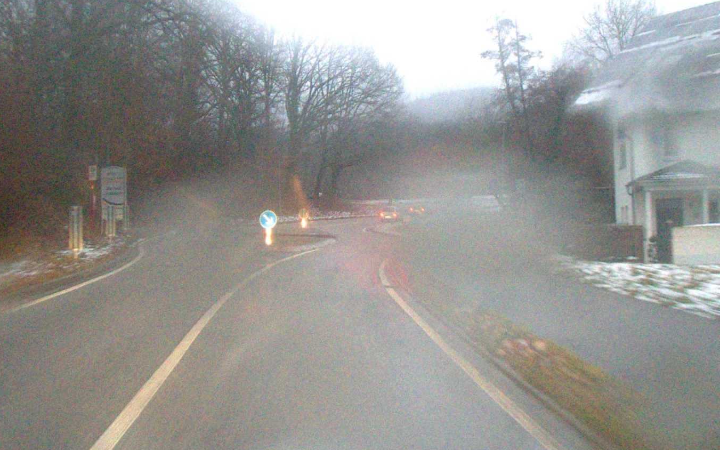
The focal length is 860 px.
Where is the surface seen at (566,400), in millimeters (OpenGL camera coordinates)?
(1631, -1319, -6956)

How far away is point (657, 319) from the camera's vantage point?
11.1 metres

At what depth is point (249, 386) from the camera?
7.50 meters

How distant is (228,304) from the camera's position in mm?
13583

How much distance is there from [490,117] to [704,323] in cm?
6352

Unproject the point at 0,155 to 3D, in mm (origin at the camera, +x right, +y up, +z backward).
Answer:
(-8412, 1549, -19651)

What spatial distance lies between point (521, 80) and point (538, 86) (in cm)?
128

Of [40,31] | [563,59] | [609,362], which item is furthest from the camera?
[563,59]

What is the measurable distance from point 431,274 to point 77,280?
23.7ft

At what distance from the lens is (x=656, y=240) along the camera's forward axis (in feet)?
122

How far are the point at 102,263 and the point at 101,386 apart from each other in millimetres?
13368

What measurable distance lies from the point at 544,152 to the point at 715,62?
21.7 m

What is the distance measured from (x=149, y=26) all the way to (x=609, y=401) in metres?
30.9

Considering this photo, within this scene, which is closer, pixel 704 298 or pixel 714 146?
pixel 704 298

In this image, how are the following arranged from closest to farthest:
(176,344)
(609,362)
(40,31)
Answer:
(609,362), (176,344), (40,31)

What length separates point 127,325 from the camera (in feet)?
35.9

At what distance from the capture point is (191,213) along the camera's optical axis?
63203mm

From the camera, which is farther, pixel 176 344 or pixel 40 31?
pixel 40 31

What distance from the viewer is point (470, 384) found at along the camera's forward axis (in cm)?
766

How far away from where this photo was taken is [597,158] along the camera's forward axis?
60996 mm

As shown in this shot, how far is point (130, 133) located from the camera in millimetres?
47059

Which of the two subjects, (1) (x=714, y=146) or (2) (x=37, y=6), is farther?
(1) (x=714, y=146)

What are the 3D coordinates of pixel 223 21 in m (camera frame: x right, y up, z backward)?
(-5.69, 8.06, -35.40)
